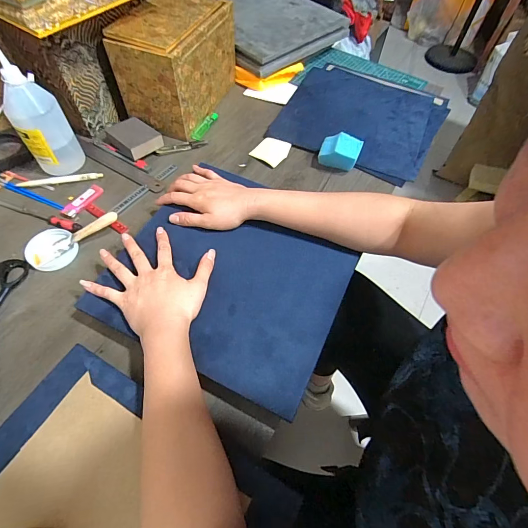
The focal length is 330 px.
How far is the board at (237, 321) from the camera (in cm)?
47.7
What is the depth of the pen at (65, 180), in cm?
59.0
